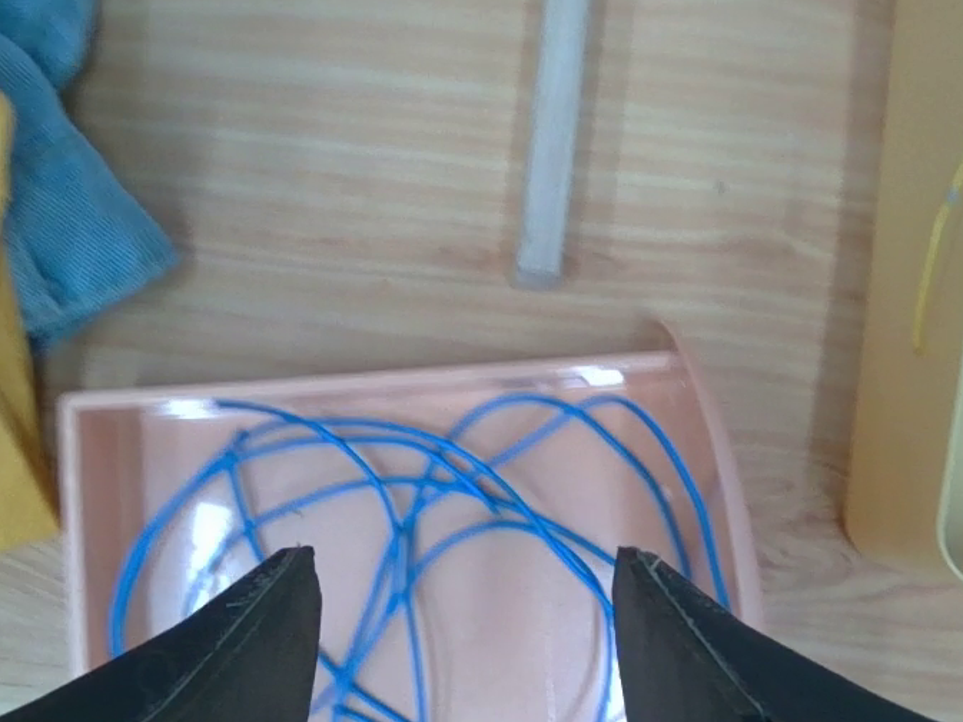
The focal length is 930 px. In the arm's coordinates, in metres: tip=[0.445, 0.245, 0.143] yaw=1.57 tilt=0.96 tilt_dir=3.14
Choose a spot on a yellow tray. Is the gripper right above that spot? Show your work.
Yellow tray: pixel (916, 383)
Where the gripper would land: (465, 553)
Error right in the picture ≈ 0.115 m
Error up in the picture ≈ 0.043 m
Picture right, in the arm's axes = (cos(yaw), sin(yaw)) = (cos(1.57), sin(1.57)) = (0.001, 1.000)
Picture up, in the arm's axes = (-sin(yaw), cos(yaw)) = (-1.000, 0.001)
Move = error right × picture right + error up × picture up = 0.115 × (0.001, 1.000) + 0.043 × (-1.000, 0.001) = (-0.043, 0.115) m
Goal = tip + move = (0.445, 0.245) + (-0.043, 0.115) = (0.402, 0.360) m
Distance to move = √((-0.043)² + 0.115²) = 0.123 m
Lined up (within 0.02 m)? 0.123 ≥ 0.02, so no
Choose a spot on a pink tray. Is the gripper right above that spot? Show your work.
Pink tray: pixel (75, 511)
Where the gripper would land: (465, 553)
Error right in the picture ≈ -0.102 m
Error up in the picture ≈ 0.012 m
Picture right, in the arm's axes = (cos(yaw), sin(yaw)) = (cos(1.57), sin(1.57)) = (0.001, 1.000)
Picture up, in the arm's axes = (-sin(yaw), cos(yaw)) = (-1.000, 0.001)
Move = error right × picture right + error up × picture up = -0.102 × (0.001, 1.000) + 0.012 × (-1.000, 0.001) = (-0.012, -0.102) m
Goal = tip + move = (0.445, 0.245) + (-0.012, -0.102) = (0.433, 0.143) m
Distance to move = √((-0.012)² + (-0.102)²) = 0.103 m
Lined up (within 0.02 m)? 0.103 ≥ 0.02, so no
